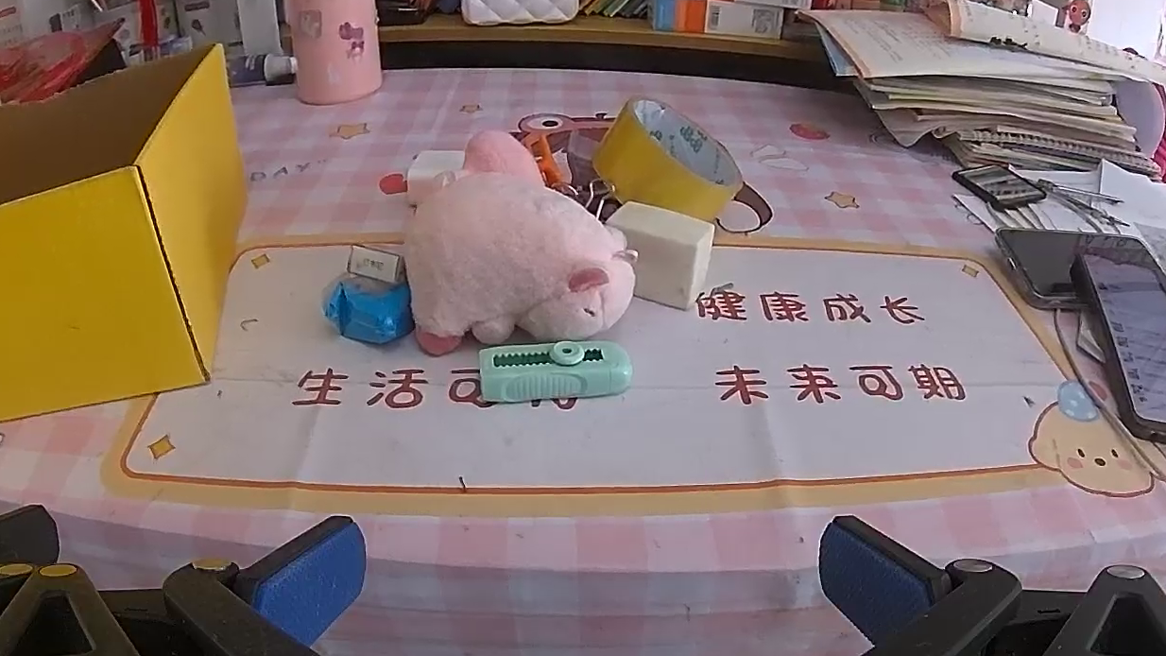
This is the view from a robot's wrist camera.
Q1. Which thirds line would the yellow cardboard box at pixel (44, 257) have to cross the centre of the frame to reach: right or left? Answer in JSON.
A1. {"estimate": "right"}

Q2. If the camera turned away from the yellow cardboard box at pixel (44, 257) by mistake, from which edge of the view would the yellow cardboard box at pixel (44, 257) leave, left or right? Answer in JSON.
A2. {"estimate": "left"}

